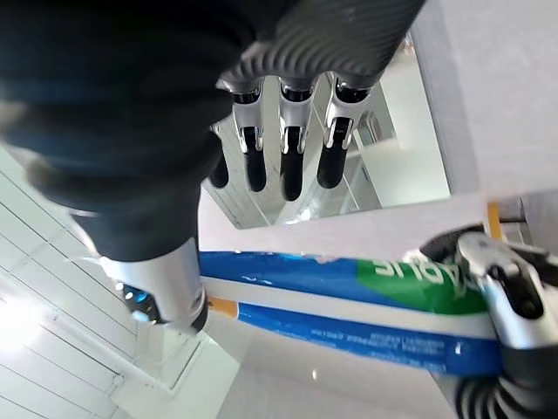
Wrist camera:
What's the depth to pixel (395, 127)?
That's 19.4 in.

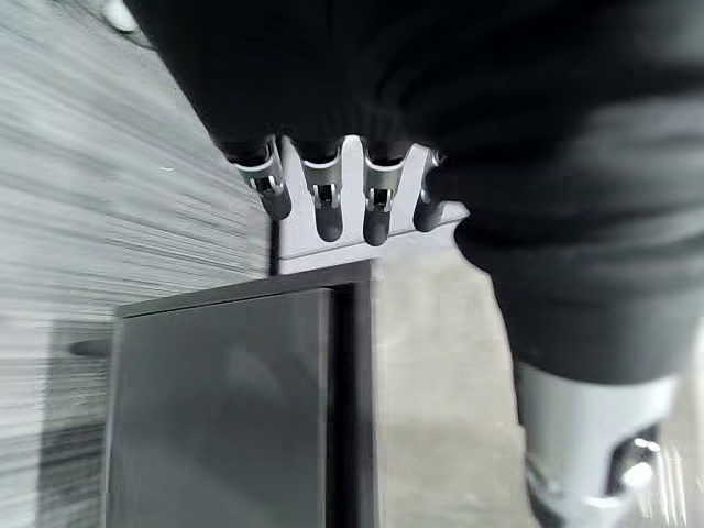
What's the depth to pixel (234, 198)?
That's 32.6 in.

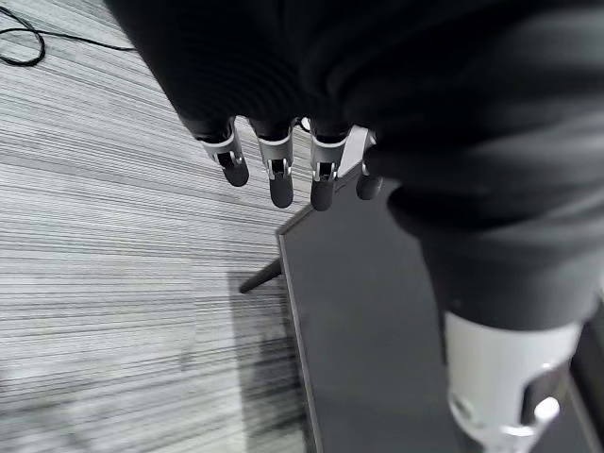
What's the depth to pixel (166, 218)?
That's 25.0 in.

